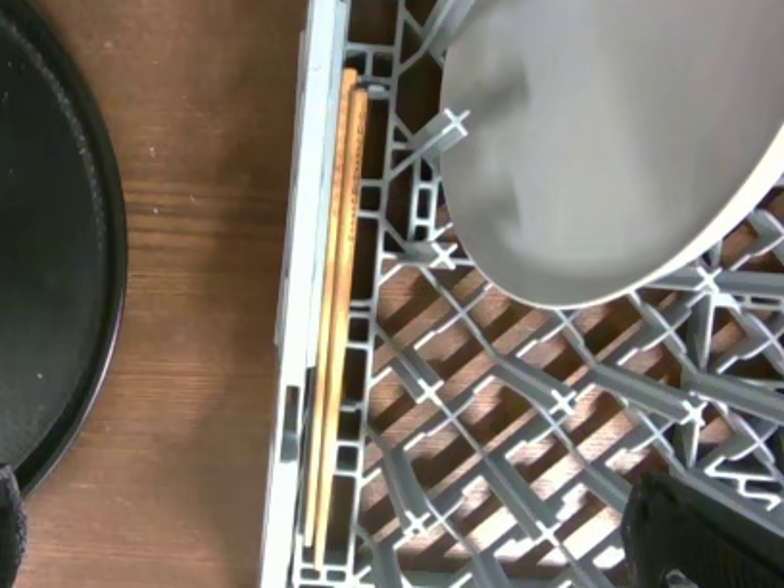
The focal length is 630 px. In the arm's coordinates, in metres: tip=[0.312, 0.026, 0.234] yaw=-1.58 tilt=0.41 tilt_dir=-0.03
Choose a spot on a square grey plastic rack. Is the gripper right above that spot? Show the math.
Square grey plastic rack: at (779, 400)
Going straight down, the gripper lands at: (313, 355)
Gap right in the image ~ 0.202 m
Gap up in the image ~ -0.024 m
Image right, in the arm's axes = (cos(yaw), sin(yaw)) = (cos(-1.58), sin(-1.58)) = (-0.009, -1.000)
Image up, in the arm's axes = (-sin(yaw), cos(yaw)) = (1.000, -0.009)
Move = gap right * image right + gap up * image up = 0.202 * (-0.009, -1.000) + (-0.024) * (1.000, -0.009) = (-0.026, -0.202) m
Goal = tip + move = (0.312, 0.026) + (-0.026, -0.202) = (0.286, -0.176) m
Length of the move = sqrt((-0.026)**2 + (-0.202)**2) = 0.204 m
Lined up (within 0.02 m)? 0.204 >= 0.02, so no
